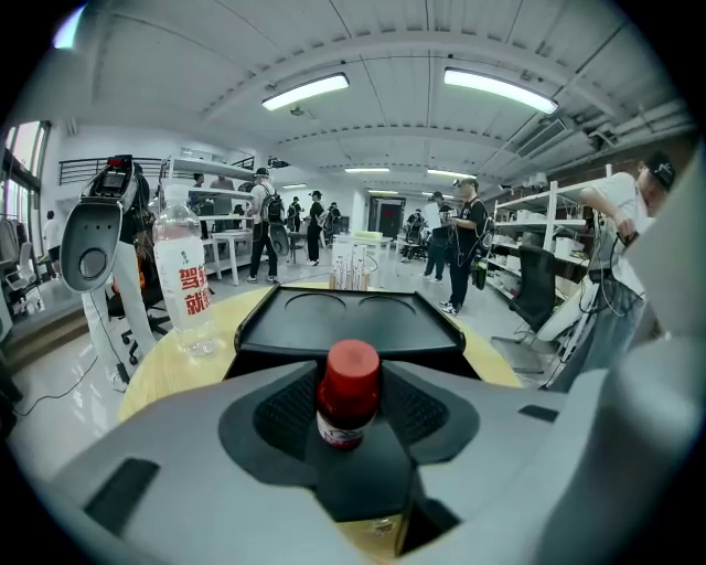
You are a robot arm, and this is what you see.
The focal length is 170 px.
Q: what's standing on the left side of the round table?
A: a clear plastic bottle
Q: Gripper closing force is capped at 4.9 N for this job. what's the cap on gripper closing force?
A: 4.9 N
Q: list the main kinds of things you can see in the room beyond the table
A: people, shelves, chairs, ceiling lights
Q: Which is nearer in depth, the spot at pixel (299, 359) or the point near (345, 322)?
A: spot at pixel (299, 359)
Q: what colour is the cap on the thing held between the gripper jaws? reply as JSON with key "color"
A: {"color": "red"}
